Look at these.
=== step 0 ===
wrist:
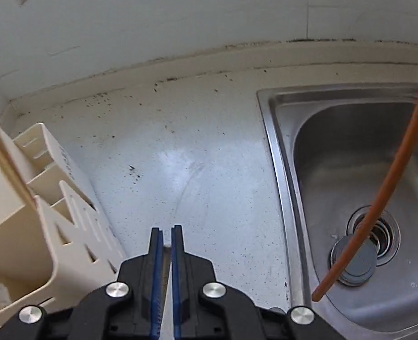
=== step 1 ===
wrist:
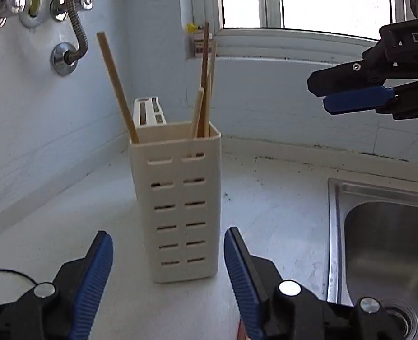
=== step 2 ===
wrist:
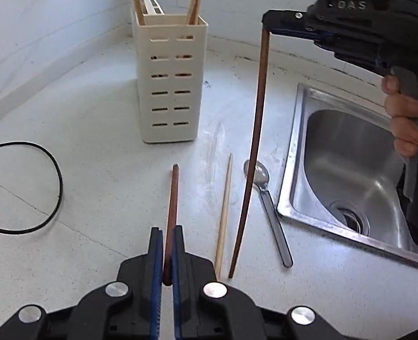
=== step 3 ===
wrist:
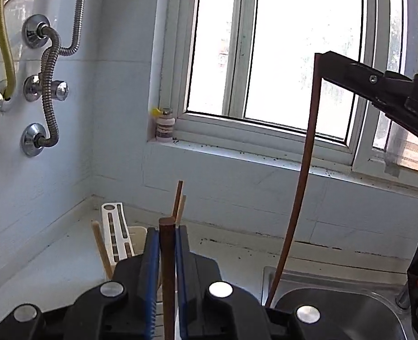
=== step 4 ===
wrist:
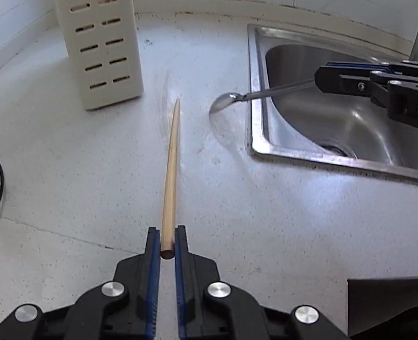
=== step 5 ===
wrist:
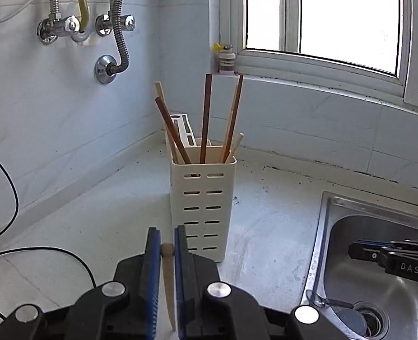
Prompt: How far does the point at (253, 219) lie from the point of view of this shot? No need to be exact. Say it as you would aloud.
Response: Fifty-two centimetres.

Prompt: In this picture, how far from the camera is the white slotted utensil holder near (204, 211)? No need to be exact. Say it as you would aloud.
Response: Thirty-six centimetres.

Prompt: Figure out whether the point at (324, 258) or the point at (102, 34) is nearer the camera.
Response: The point at (324, 258).

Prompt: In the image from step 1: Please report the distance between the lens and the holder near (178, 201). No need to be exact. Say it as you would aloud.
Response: Twenty-five centimetres.

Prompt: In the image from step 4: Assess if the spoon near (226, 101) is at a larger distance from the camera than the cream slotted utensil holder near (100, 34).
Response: Yep.

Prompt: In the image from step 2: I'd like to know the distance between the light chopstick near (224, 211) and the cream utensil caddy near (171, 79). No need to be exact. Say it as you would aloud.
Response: Seventeen centimetres.

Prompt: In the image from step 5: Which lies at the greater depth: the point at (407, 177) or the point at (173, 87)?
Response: The point at (173, 87).

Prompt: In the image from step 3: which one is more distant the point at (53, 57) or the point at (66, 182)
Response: The point at (66, 182).

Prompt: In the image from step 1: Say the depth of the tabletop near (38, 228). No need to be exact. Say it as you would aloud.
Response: Thirty-eight centimetres.

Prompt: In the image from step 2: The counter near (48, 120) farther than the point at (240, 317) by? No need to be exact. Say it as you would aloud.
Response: Thirty-three centimetres.

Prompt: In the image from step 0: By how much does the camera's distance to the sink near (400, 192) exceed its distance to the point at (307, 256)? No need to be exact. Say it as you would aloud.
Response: Seventeen centimetres.

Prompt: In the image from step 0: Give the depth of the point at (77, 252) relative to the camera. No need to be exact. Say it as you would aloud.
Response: Fifteen centimetres.

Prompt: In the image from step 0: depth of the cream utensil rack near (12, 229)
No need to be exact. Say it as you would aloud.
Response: Fourteen centimetres.

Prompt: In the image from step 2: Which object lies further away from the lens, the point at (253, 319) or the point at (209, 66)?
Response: The point at (209, 66).

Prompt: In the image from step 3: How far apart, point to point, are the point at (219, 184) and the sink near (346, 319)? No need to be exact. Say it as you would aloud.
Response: Forty-eight centimetres.

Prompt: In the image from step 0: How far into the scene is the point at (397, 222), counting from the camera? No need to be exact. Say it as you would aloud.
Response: Forty-two centimetres.

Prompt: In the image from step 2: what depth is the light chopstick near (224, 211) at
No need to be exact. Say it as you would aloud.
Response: Thirty-two centimetres.

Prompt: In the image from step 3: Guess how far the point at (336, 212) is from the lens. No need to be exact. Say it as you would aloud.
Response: Sixty-three centimetres.

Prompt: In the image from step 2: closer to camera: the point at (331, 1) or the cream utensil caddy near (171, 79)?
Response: The point at (331, 1).

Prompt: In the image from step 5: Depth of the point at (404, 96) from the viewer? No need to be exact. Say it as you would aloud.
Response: Fifty-six centimetres.

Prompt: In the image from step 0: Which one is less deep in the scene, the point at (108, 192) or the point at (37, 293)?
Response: The point at (37, 293).

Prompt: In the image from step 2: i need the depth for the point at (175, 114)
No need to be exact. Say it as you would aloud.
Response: Thirty-six centimetres.

